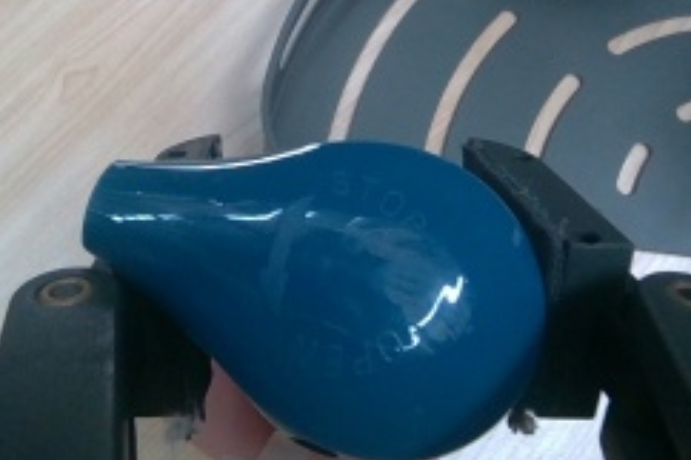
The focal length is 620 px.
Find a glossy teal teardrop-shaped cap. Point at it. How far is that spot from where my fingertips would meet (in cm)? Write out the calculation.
Where the fingertips would meet: at (341, 204), depth ≈ 11.2 cm
Glossy teal teardrop-shaped cap: at (332, 258), depth ≈ 7.3 cm
Ahead = object depth - fingertip depth = 7.3 - 11.2 = -3.9 cm
Right of the fingertips ≈ -0.5 cm
Down from the fingertips ≈ 0.4 cm
Distance = √(ahead² + right² + down²) = √((-3.9)² + (-0.5)² + 0.4²) = 4.0 cm
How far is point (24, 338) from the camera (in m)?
0.066
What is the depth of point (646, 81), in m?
0.272
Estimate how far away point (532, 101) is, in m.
0.269
